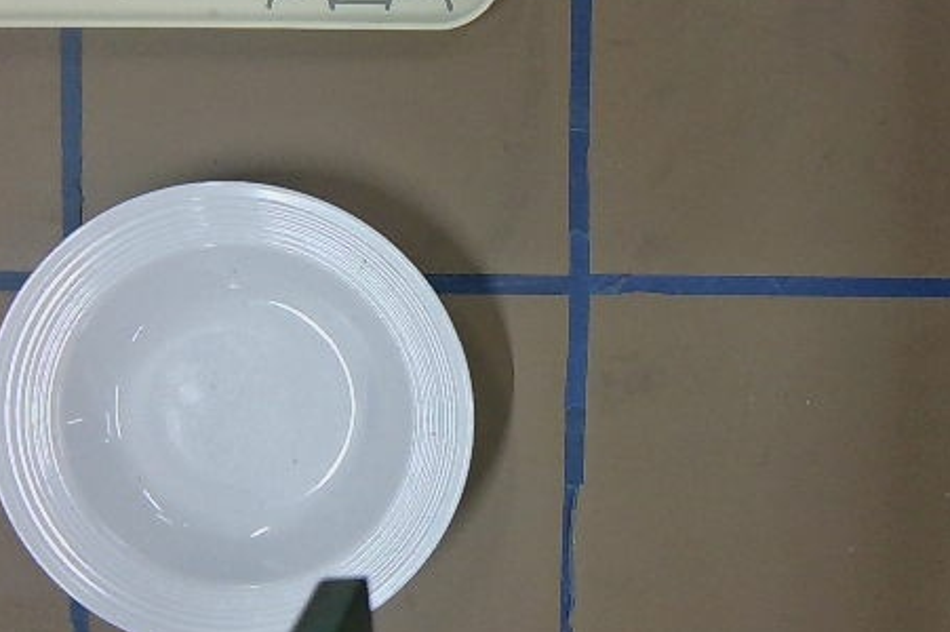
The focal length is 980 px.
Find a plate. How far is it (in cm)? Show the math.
Position in the image: (230, 413)
Endpoints: (8, 510), (448, 317)
Size in pixels = √((448 − 8)² + (510 − 317)²) = 480 px
True size ≈ 22.4 cm
Depth = focal length × true size / size in pixels = 980 × 22.4 / 480 = 45.7 cm
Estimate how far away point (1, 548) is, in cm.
48.7
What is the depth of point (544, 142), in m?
0.485
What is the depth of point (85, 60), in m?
0.469
